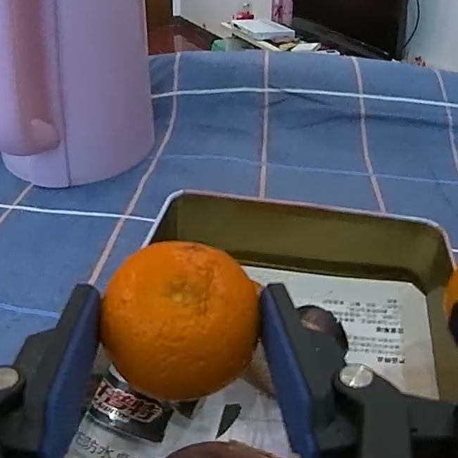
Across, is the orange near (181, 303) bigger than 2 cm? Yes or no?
yes

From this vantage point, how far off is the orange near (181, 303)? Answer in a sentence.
Measured from the camera, the orange near (181, 303) is 10.4 cm away.

